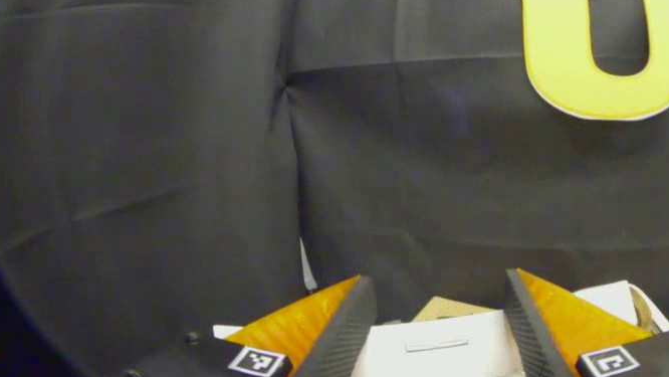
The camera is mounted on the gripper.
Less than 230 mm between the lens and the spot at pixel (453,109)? No
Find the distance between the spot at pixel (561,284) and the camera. Roughly 517 mm from the viewpoint.
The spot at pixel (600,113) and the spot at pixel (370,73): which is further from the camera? My answer is the spot at pixel (370,73).
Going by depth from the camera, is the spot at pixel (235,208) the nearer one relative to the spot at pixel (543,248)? No
